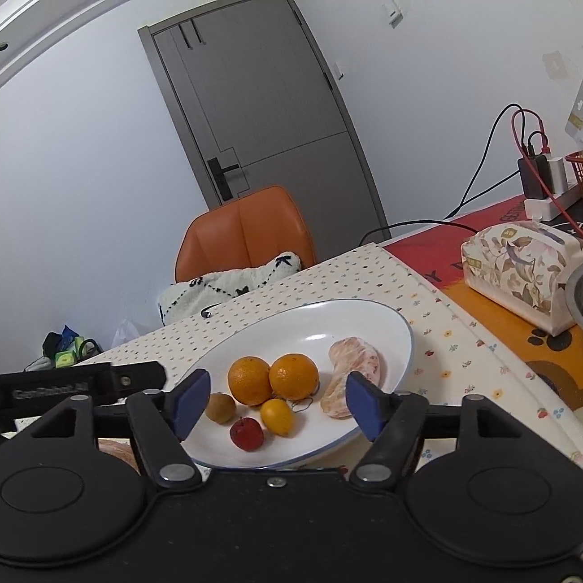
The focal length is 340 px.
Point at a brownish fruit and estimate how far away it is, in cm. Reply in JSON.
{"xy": [220, 407], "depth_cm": 26.0}
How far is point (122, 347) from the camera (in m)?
0.605
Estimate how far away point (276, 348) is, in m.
0.335
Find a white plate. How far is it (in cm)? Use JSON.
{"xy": [310, 328], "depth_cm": 33.2}
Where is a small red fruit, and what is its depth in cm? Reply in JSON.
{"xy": [245, 434], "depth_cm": 22.3}
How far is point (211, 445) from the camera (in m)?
0.232
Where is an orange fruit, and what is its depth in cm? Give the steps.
Position in the image: (248, 377)
Opposite edges: (246, 356), (252, 406)
Span in pixels = √((252 - 246)² + (406 - 356)²) = 50 px
Physical span ≈ 4.1 cm
Distance from the camera = focal length · physical span / span in pixels = 340 · 4.1 / 50 = 27.9 cm
